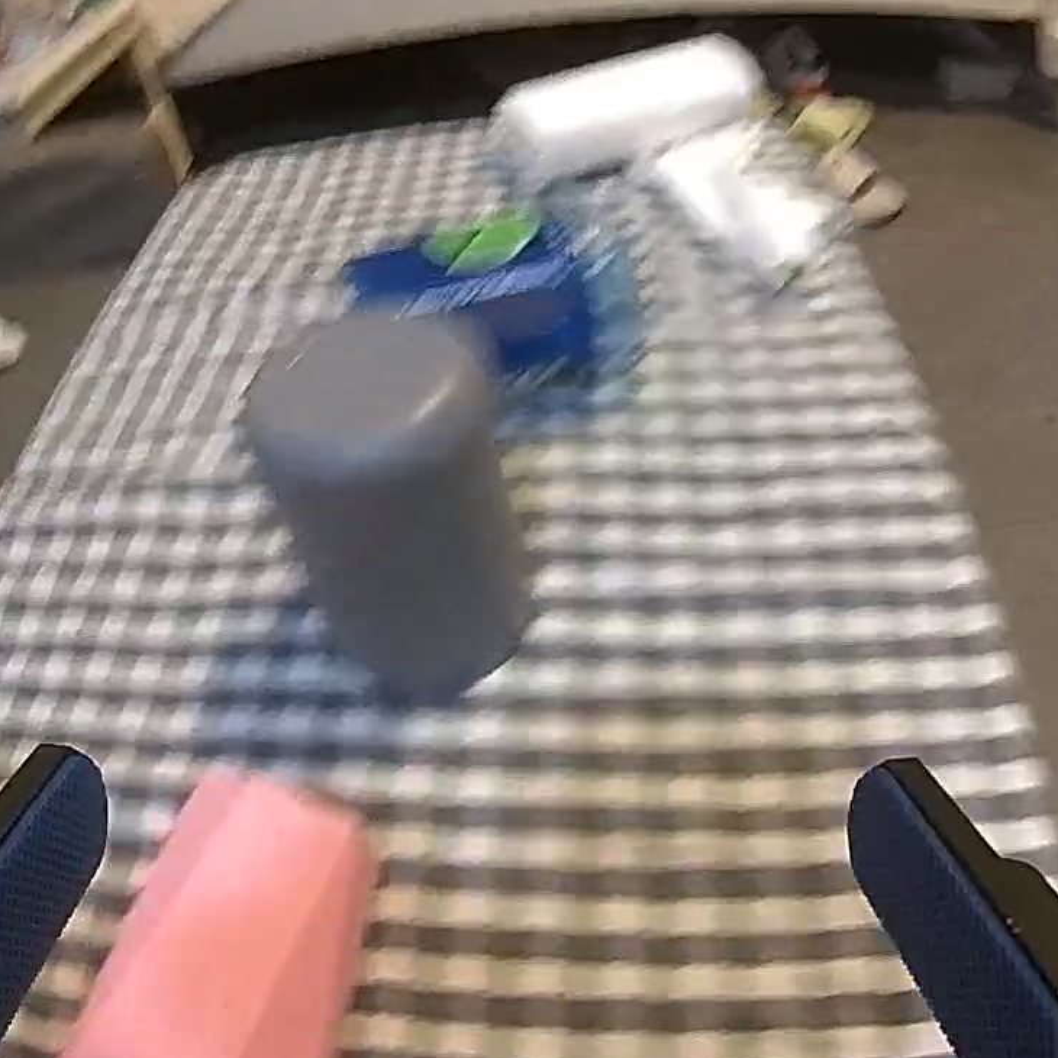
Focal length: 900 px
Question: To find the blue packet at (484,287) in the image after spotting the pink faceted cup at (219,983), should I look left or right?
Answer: Right.

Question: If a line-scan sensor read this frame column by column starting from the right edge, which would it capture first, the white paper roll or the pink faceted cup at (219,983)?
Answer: The white paper roll.

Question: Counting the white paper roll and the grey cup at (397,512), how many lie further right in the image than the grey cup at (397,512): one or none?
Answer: One.

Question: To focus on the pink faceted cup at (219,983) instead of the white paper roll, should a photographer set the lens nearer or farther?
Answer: Nearer.

